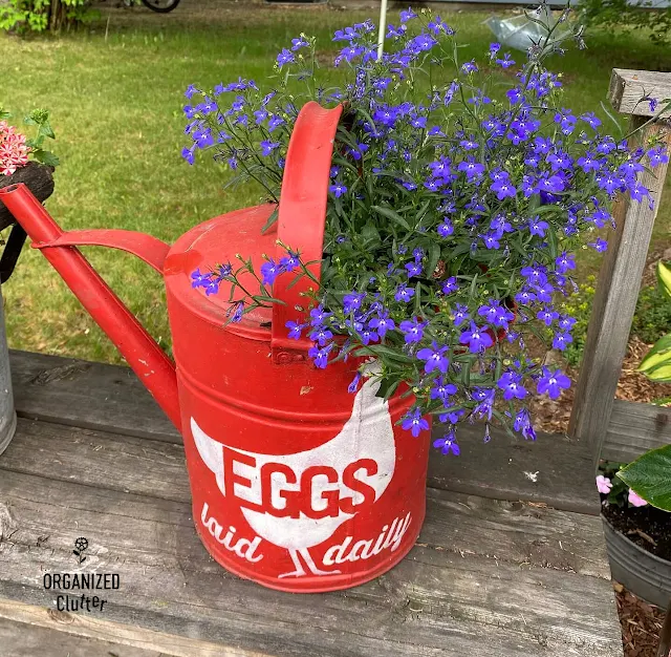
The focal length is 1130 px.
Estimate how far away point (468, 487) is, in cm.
130.7
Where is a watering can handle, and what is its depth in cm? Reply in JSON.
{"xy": [302, 223], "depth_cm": 93.5}
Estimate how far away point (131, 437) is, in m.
1.380
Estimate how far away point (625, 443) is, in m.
1.403
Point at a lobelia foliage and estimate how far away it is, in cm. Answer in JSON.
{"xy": [430, 211], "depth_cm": 102.8}
